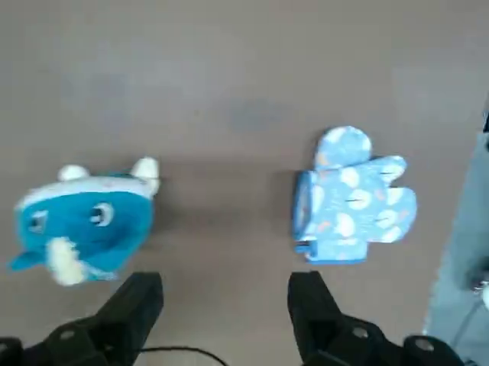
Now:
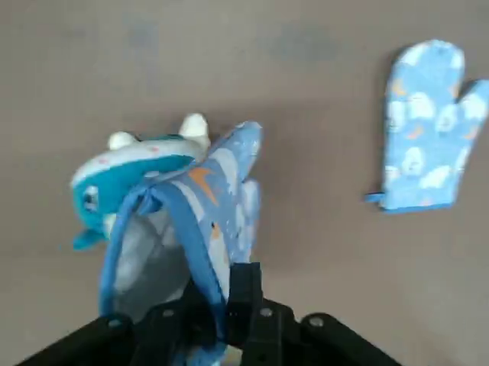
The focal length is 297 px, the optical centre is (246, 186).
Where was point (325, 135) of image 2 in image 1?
[262, 190]
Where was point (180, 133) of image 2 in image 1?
[132, 172]
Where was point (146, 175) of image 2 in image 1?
[97, 206]
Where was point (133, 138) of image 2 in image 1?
[86, 172]
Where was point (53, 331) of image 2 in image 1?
out of view
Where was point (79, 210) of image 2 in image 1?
[21, 233]
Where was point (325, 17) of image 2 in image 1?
[269, 96]
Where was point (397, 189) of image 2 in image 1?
[319, 243]
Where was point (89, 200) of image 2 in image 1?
[35, 224]
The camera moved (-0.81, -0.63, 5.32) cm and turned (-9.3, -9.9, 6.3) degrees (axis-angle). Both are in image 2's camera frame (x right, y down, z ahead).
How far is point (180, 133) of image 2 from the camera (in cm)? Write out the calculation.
Match in image 1: (132, 172)
Lens distortion: small
Corrected for the turn = (132, 172) rotated by (9.3, 9.9, -6.3) degrees = (183, 134)
Parallax in x = 183 - 180 = 3 px, too small to triangulate
Depth ≈ 40.8 cm
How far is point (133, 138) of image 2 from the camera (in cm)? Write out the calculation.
Match in image 1: (86, 172)
Lens distortion: small
Corrected for the turn = (86, 172) rotated by (9.3, 9.9, -6.3) degrees = (142, 140)
Parallax in x = 142 - 133 = 9 px, too small to triangulate
Depth ≈ 41.0 cm
